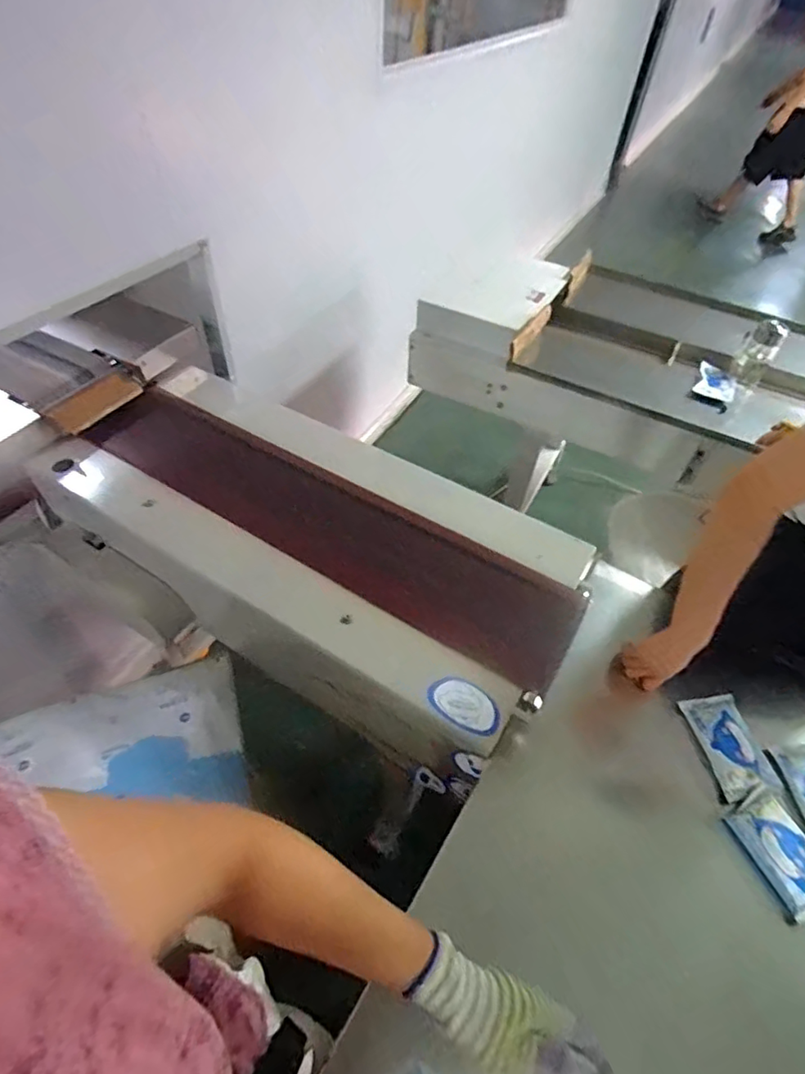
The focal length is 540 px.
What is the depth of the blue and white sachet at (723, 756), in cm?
78.7
